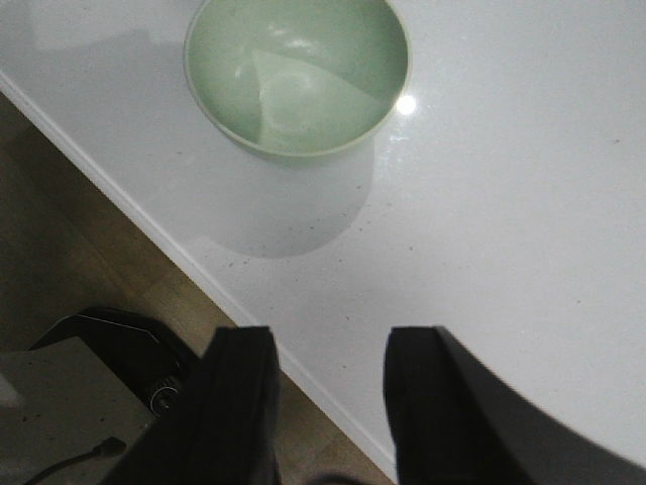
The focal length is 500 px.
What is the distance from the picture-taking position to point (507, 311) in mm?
318

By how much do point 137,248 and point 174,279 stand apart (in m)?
0.12

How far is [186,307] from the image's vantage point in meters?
1.12

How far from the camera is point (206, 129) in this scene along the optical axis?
13.60 inches

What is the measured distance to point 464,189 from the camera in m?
0.34

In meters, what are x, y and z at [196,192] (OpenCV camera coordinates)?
(-0.083, -0.026, 0.333)

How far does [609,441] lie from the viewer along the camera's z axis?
0.979ft

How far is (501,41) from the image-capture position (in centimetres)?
37.7

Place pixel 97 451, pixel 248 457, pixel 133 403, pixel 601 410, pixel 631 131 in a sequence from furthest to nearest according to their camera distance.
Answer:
pixel 133 403 > pixel 631 131 > pixel 97 451 > pixel 601 410 > pixel 248 457

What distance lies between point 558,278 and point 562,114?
121 mm

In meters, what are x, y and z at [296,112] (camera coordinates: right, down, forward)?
(-0.016, -0.081, 0.341)

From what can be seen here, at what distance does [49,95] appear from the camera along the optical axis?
1.144 feet

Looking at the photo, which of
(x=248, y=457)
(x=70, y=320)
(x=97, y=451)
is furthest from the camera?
(x=70, y=320)

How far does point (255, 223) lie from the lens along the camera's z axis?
32.8 cm

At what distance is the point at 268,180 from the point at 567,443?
28.2 cm

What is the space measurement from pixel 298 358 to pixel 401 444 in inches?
8.67

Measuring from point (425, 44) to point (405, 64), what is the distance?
96 millimetres

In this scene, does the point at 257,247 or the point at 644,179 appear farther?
the point at 644,179

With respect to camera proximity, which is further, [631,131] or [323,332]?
[631,131]

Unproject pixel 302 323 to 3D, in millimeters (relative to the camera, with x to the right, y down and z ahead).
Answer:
(-11, 58, 311)

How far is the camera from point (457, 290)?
0.32 metres

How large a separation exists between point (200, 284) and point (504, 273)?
0.20 metres

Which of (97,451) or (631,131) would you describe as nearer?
(97,451)
